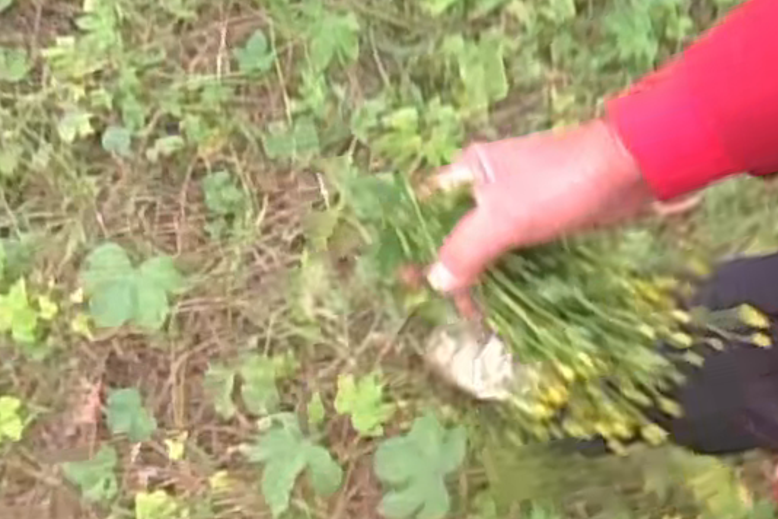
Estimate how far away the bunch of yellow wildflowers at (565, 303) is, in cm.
52.3
